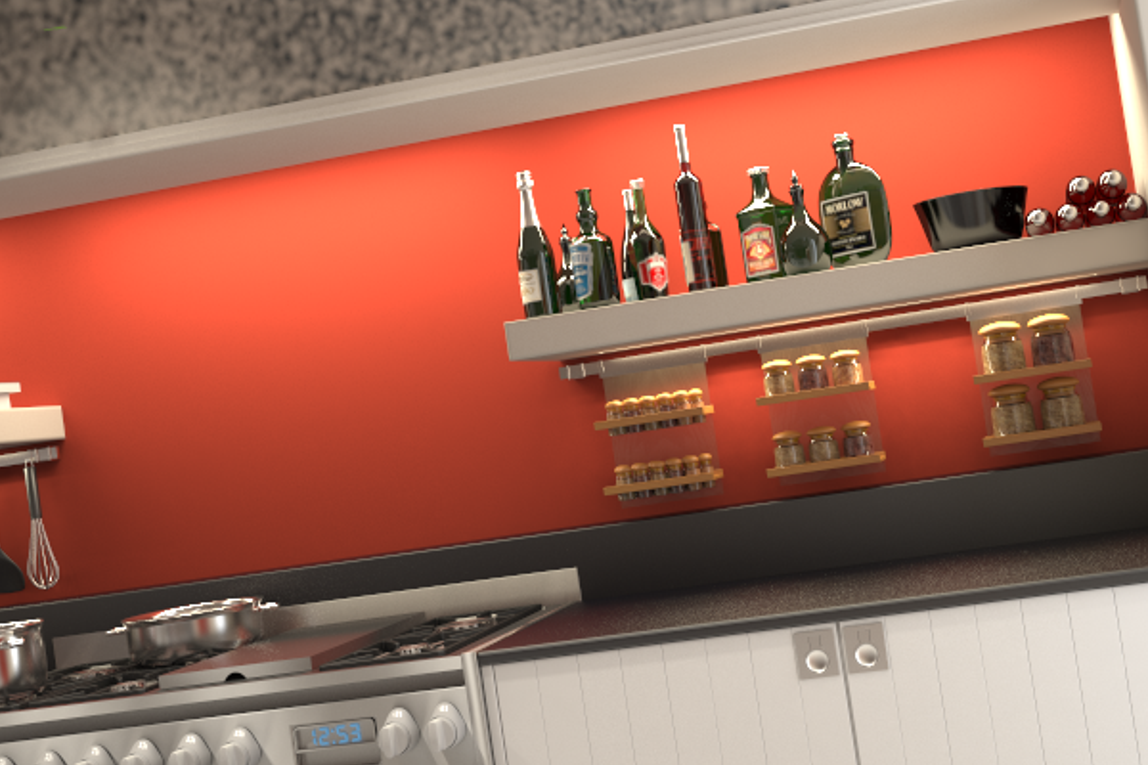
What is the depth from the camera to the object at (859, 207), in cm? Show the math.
Edges: (842, 132), (861, 262)
Real size parallel to the image plane ≈ 28.7 cm
Size in pixels = √((861 - 842)² + (262 - 132)²) = 131 px
Focal length ≈ 1700 px
Depth = focal length · real size / size in pixels = 1700 · 28.7 / 131 = 372.4 cm
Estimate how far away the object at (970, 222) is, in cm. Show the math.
Edges: (913, 209), (1027, 190)
Real size parallel to the image plane ≈ 24.9 cm
Size in pixels = √((1027 - 913)² + (209 - 190)²) = 116 px
Depth = focal length · real size / size in pixels = 1700 · 24.9 / 116 = 364.9 cm
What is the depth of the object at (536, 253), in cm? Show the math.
Edges: (523, 170), (541, 316)
Real size parallel to the image plane ≈ 32.2 cm
Size in pixels = √((541 - 523)² + (316 - 170)²) = 147 px
Depth = focal length · real size / size in pixels = 1700 · 32.2 / 147 = 372.4 cm
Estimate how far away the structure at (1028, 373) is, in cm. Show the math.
Edges: (1027, 294), (1042, 450)
Real size parallel to the image plane ≈ 34.3 cm
Size in pixels = √((1042 - 1027)² + (450 - 294)²) = 157 px
Depth = focal length · real size / size in pixels = 1700 · 34.3 / 157 = 371.4 cm
